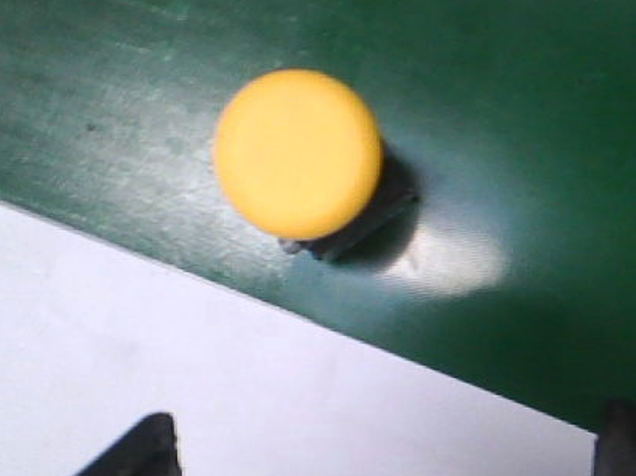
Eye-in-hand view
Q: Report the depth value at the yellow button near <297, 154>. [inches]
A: 6.9 in.
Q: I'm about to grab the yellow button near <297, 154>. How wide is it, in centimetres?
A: 4.0 cm.
